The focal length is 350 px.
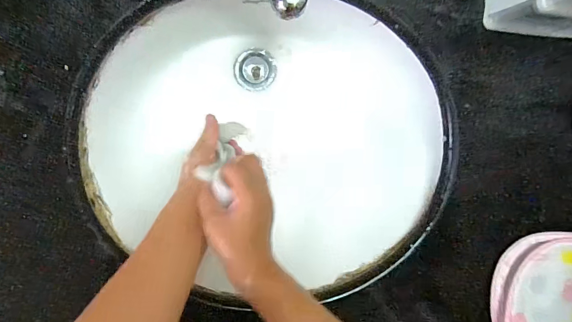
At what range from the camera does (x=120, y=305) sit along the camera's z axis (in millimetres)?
297

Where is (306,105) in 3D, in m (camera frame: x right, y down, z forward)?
(0.029, -0.083, 0.531)

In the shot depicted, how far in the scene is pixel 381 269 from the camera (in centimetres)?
44.7

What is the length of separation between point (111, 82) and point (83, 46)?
3.04 inches

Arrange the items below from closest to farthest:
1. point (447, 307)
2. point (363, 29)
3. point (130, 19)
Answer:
1. point (130, 19)
2. point (447, 307)
3. point (363, 29)

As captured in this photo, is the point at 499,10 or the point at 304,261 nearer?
the point at 499,10

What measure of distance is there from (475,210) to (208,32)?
422 millimetres

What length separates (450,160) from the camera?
0.44m

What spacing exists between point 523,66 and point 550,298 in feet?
0.91

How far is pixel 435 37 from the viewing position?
411 mm

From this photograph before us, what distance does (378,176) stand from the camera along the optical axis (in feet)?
1.63

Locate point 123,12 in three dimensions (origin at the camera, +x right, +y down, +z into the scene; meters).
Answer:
(-0.167, -0.152, 0.343)

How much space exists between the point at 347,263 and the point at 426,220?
11.5cm

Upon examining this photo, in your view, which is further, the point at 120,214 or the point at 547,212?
the point at 547,212

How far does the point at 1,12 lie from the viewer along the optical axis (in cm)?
31.4

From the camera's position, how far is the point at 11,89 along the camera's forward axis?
0.33m

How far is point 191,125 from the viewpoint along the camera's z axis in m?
0.50

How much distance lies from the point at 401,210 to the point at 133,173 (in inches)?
13.94

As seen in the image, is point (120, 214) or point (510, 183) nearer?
point (120, 214)

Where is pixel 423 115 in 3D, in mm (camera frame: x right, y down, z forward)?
(176, -59, 471)

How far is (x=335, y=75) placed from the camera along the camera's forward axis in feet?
1.70

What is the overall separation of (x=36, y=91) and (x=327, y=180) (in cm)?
37.4

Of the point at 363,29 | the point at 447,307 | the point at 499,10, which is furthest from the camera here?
the point at 363,29
